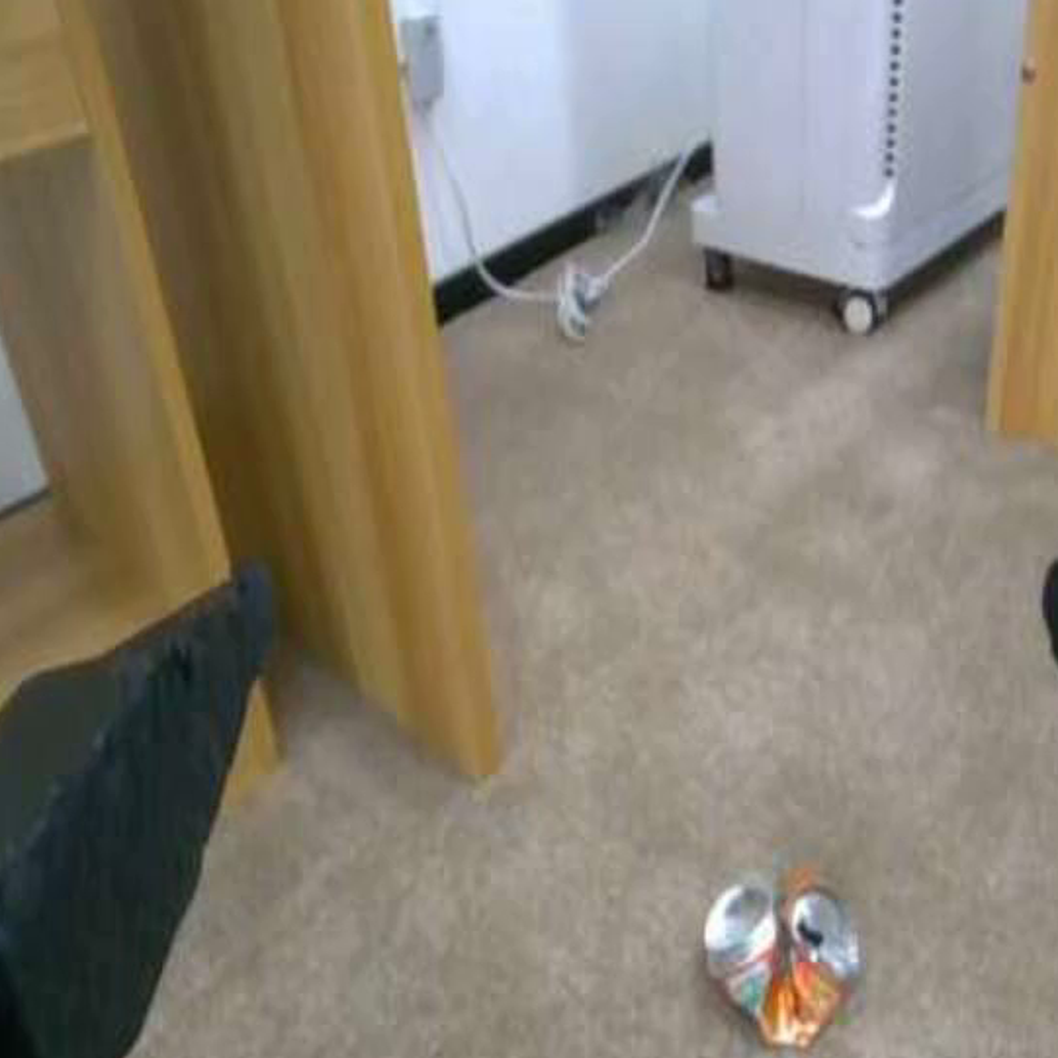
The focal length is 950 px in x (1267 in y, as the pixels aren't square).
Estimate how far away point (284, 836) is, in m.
0.733
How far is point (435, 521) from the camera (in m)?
0.642
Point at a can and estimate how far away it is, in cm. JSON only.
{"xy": [781, 957], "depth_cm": 56.8}
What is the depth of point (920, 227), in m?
1.245
